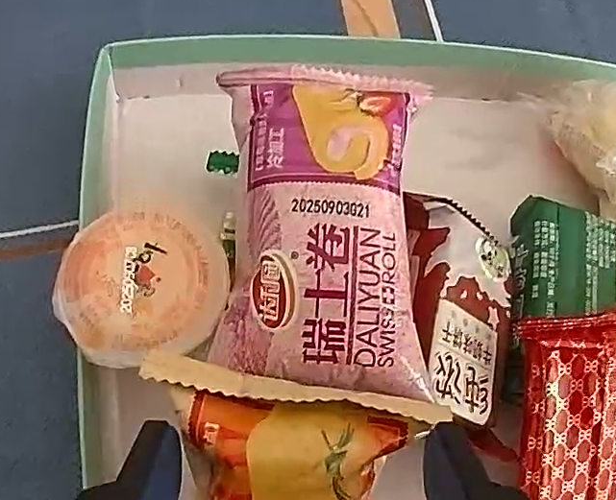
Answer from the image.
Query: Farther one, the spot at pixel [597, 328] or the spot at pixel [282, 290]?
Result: The spot at pixel [597, 328].
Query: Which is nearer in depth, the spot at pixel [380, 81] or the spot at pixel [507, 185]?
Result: The spot at pixel [380, 81].
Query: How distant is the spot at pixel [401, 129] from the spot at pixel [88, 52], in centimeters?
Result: 14.6 centimeters.
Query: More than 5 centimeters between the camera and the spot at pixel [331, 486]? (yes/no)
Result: Yes.
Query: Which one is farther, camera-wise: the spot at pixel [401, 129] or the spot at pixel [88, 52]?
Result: The spot at pixel [88, 52].
